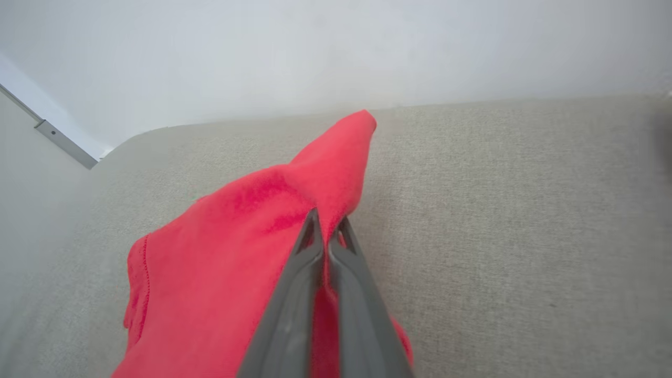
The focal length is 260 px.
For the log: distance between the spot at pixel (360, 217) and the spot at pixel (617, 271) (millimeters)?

About 149 mm

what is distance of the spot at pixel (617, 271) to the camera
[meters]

About 0.133 m

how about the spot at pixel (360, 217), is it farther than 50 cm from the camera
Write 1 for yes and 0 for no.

0

